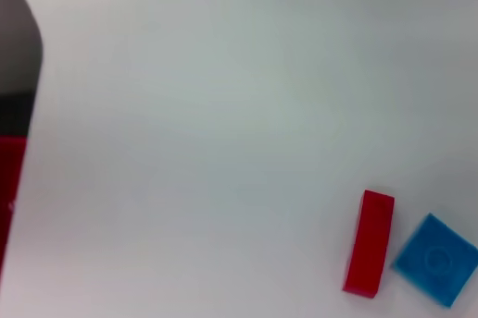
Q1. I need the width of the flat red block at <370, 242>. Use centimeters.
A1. 1.6 centimeters.

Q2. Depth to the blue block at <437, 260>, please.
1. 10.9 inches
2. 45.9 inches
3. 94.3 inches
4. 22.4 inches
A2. 1.

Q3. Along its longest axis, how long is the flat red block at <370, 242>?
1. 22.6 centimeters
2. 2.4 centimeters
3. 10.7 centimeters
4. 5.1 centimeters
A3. 4.

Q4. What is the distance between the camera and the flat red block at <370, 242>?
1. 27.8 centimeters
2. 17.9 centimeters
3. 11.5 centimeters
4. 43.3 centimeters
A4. 1.

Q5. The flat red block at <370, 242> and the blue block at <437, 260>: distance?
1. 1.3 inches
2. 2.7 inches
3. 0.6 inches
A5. 1.

